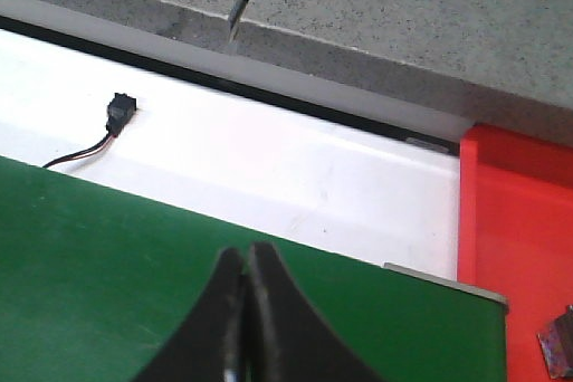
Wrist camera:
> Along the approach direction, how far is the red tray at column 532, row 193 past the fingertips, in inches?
13.4 in.
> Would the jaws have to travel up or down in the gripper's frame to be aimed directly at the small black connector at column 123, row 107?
Go down.
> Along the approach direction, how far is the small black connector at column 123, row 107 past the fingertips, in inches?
14.5 in.
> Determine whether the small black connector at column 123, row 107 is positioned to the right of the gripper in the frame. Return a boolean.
false
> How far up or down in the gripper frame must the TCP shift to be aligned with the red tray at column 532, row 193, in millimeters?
It's 143 mm down.
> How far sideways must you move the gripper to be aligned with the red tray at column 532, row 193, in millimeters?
That's 248 mm right.
